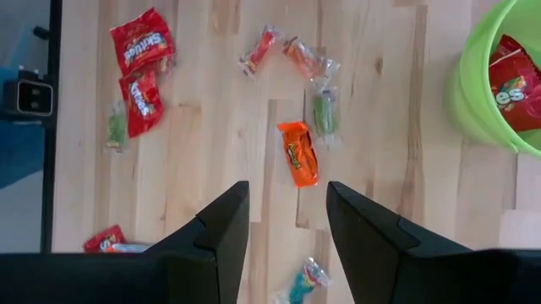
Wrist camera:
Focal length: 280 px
From the red candy packet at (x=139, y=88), which vertical direction in the image leads to the green cup? Say up or down. Up.
relative to the green cup, is the red candy packet left or right in the picture? Left.
In comparison to the red candy packet, how is the green cup placed relative to the camera: closer or farther? Closer.
